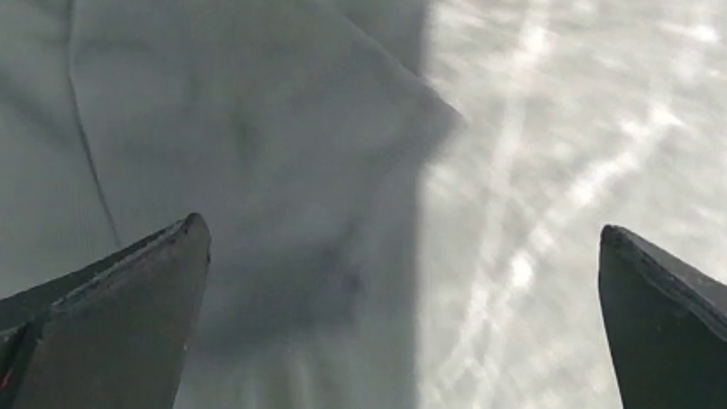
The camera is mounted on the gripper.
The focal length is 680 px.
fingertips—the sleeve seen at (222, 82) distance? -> approx. 130 mm
